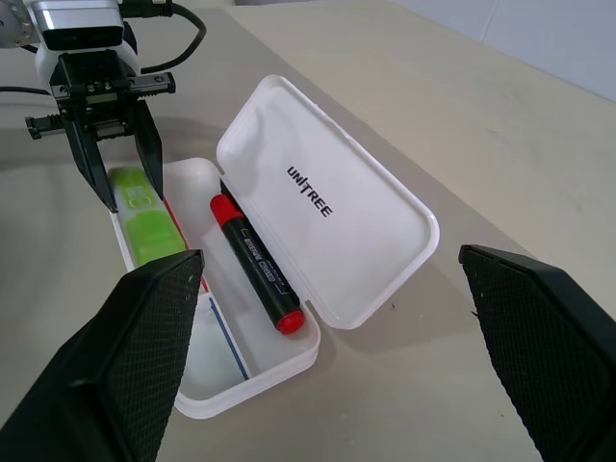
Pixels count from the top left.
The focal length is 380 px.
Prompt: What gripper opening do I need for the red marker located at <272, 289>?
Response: 1.8 centimetres.

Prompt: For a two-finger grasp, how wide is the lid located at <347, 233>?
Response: 9.5 centimetres.

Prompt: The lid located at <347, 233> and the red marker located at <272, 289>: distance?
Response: 5.9 centimetres.

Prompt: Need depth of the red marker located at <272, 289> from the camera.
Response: 24.2 centimetres.

